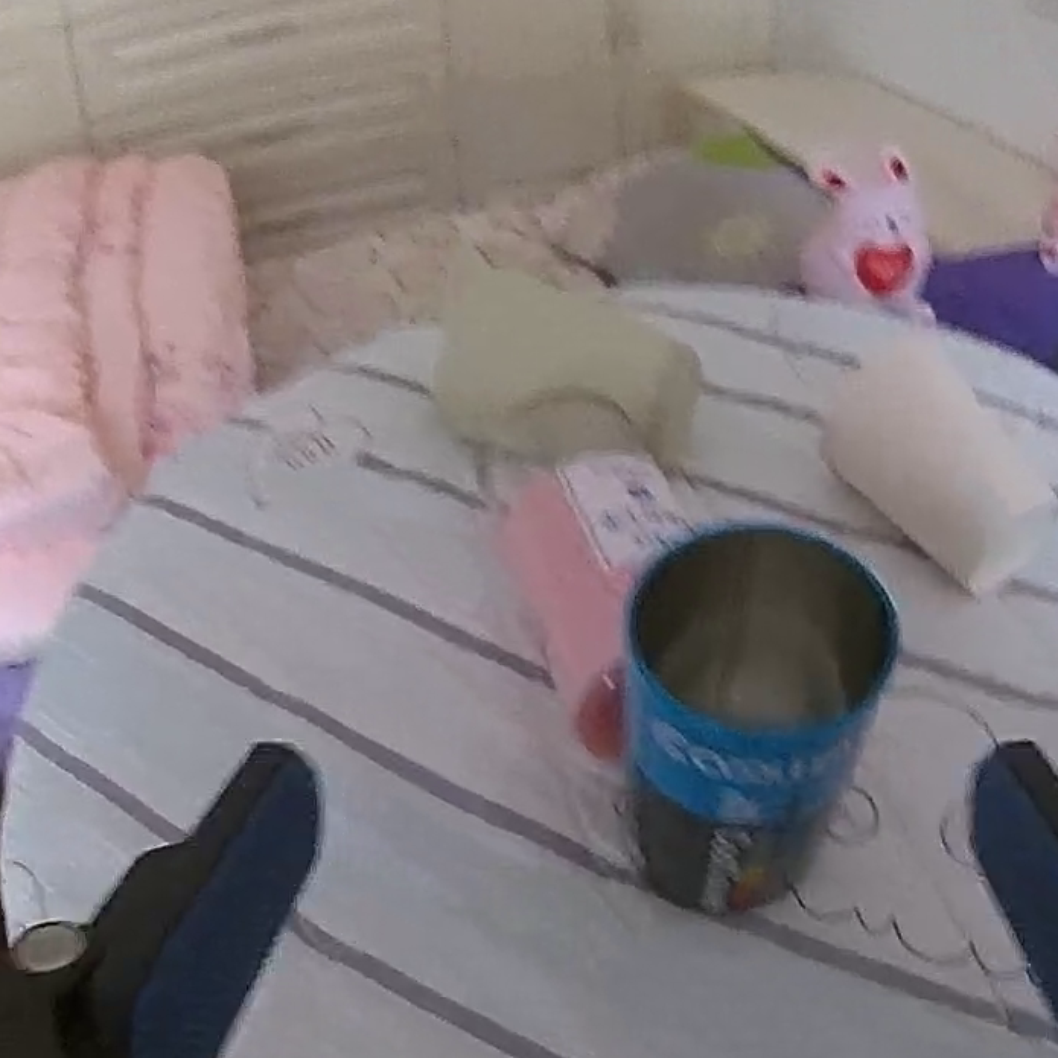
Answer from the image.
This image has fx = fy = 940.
In the real scene, the pink bottle at [579, 530] and the blue metal cup at [755, 634] are separated by 81 mm, point to point.
The blue metal cup at [755, 634] is roughly 55 mm across.
In this image, the depth of the white paper cup at [908, 434] is roughly 364 mm.
Looking through the camera, the blue metal cup at [755, 634] is about 250 mm away.
